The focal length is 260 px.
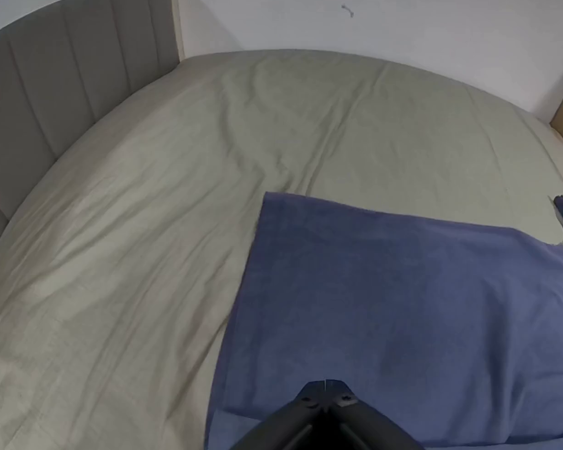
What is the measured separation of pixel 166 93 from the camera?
555 millimetres

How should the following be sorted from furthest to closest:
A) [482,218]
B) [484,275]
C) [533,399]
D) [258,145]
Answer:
[258,145]
[482,218]
[484,275]
[533,399]

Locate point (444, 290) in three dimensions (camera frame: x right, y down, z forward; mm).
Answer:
(139, 52, 187)

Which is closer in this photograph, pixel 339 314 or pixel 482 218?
pixel 339 314

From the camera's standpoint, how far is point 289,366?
0.16 m

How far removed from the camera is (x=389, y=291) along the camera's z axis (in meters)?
0.19

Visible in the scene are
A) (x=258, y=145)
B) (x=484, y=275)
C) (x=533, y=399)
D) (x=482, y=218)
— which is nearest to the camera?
(x=533, y=399)

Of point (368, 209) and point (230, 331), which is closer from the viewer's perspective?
point (230, 331)

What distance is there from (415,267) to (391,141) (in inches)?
8.80

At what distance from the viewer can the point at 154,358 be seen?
168 millimetres

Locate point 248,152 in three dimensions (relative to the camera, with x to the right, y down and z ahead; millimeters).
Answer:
(-44, -93, 331)

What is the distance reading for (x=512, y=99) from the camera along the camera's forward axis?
0.67 metres

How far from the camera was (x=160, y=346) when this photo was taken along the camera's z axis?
6.84 inches

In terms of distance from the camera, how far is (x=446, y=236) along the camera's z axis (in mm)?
224

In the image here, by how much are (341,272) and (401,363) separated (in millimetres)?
88

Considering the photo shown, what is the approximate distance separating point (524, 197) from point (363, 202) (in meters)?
0.28

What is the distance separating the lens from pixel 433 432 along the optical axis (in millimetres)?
115

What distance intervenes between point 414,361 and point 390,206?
0.535 ft

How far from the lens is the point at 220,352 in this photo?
16.9 centimetres

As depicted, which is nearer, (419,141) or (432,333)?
(432,333)

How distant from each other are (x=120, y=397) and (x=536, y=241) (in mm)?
456

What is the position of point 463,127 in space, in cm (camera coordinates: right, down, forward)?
(34.7, -21.6, 41.7)

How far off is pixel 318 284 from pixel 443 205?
0.602 ft
